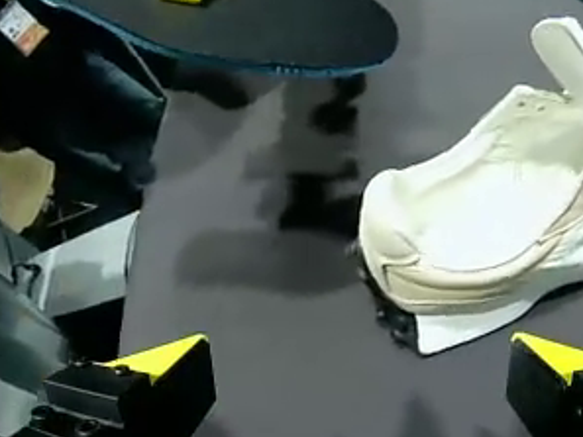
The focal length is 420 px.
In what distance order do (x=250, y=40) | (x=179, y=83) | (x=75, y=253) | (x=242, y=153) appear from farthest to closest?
(x=75, y=253), (x=179, y=83), (x=242, y=153), (x=250, y=40)

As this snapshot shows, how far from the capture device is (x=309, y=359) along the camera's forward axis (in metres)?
0.290

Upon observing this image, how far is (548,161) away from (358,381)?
197 millimetres

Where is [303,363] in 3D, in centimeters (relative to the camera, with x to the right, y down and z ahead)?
(0.6, 10.5, 29.0)

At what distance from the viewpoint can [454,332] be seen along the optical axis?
0.242 meters

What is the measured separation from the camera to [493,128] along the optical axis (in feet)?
0.718

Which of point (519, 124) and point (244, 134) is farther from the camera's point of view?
point (244, 134)

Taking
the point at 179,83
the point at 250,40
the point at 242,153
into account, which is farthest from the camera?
the point at 179,83

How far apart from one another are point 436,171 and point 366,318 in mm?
119

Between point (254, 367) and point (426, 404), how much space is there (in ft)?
0.432

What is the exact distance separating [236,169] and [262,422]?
0.867 ft

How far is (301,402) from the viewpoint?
0.896 ft

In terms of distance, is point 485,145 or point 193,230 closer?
point 485,145

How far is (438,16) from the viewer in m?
0.467

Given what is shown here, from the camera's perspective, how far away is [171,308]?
1.222 feet

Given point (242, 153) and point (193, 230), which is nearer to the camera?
point (193, 230)

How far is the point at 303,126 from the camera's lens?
44.0 cm

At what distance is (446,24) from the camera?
0.448 meters

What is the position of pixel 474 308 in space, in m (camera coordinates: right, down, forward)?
(0.104, 0.054, 0.221)

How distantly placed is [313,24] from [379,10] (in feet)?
0.142

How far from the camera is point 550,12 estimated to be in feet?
1.273

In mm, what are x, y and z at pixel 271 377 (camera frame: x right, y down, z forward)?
(-17, 117, 293)

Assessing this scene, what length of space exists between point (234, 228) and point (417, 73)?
252mm
